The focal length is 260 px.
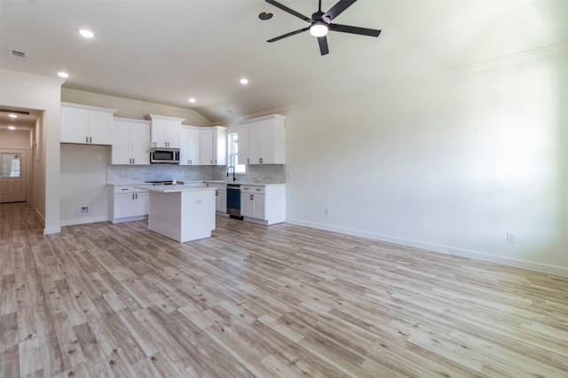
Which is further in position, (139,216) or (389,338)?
(139,216)

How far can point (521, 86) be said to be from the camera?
3336 millimetres

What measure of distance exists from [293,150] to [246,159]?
1.33 m

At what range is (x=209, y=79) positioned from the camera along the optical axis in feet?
16.6

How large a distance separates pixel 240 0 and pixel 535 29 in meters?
3.43

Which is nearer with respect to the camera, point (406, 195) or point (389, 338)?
point (389, 338)

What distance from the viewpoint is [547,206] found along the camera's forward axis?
321 cm

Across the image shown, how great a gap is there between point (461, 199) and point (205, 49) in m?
4.46

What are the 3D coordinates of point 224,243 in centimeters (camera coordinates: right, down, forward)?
(-104, 94, 441)

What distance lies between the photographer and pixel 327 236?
16.2ft

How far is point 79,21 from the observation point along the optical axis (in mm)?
3154

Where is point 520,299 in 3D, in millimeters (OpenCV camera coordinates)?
(2386, 1114, 2572)

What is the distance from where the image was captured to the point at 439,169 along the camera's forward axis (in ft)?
13.1

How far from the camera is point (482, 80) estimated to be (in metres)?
3.59

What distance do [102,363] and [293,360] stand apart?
1246mm

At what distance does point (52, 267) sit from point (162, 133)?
4.12 metres

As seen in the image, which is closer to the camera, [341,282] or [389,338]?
[389,338]

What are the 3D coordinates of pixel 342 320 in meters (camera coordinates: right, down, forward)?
(0.50, 1.13, 2.18)

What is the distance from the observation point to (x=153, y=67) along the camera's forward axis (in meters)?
4.53

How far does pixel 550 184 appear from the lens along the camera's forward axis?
3.18 meters

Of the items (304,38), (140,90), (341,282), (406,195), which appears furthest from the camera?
(140,90)

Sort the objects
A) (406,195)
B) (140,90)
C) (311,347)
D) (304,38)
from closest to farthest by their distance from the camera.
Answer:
1. (311,347)
2. (304,38)
3. (406,195)
4. (140,90)

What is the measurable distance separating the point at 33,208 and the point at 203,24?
28.4 feet
